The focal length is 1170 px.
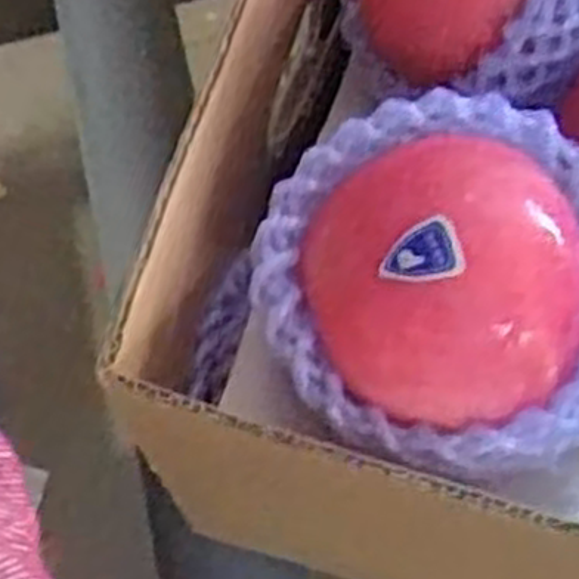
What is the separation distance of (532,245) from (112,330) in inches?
4.29

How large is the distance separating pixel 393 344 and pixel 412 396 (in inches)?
0.57

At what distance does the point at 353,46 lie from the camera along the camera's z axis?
1.291 ft

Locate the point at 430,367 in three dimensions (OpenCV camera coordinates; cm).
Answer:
(3.4, 1.9, 28.5)

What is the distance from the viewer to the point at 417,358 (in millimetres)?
285

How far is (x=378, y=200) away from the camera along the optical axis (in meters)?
0.30

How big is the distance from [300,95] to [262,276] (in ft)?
0.40

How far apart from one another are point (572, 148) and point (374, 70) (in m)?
0.10

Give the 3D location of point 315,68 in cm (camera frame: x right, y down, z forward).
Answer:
(0.9, -7.9, 41.5)

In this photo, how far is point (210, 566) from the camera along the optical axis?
0.46 metres

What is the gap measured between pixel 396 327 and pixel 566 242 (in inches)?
1.88

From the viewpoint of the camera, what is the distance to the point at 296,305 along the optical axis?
311mm

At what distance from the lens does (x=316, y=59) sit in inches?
16.40

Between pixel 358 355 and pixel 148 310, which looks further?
pixel 148 310

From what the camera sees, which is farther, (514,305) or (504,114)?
(504,114)

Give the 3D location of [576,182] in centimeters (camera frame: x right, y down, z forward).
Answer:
(7.3, -2.7, 29.9)

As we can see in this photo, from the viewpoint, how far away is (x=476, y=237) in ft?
0.93

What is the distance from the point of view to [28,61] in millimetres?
1074

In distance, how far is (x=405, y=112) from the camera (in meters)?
0.32

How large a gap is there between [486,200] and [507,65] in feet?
0.21
